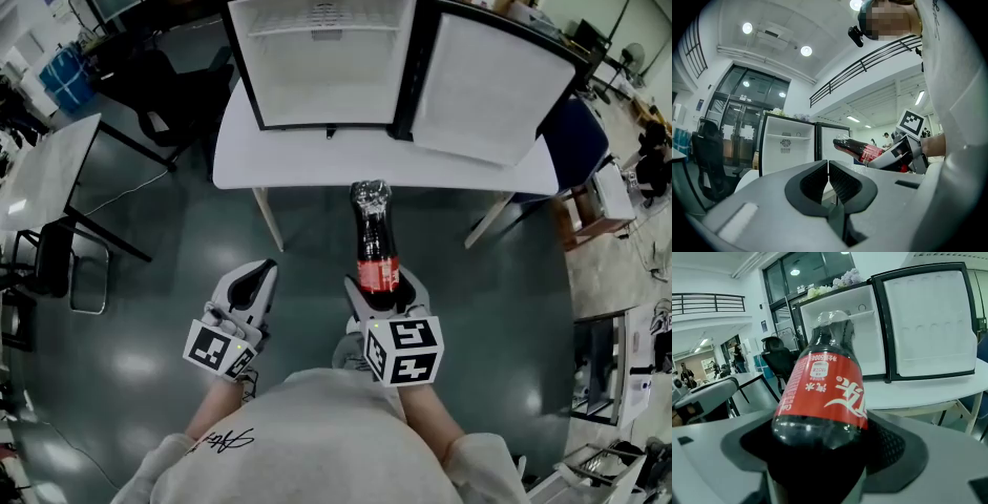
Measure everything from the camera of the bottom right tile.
Distance of the spot at pixel (789, 273) from the lens?
A. 280 centimetres
B. 130 centimetres
Answer: A
Is it the case that the spot at pixel (729, 289) lies farther from the camera than the bottle @ (825, 392)?
A. No
B. Yes
Answer: B
Camera-to-spot at pixel (732, 285) range?
A. 157 centimetres
B. 259 centimetres
Answer: B
please estimate depth for the spot at pixel (742, 289)
A. 300 centimetres
B. 175 centimetres
Answer: A
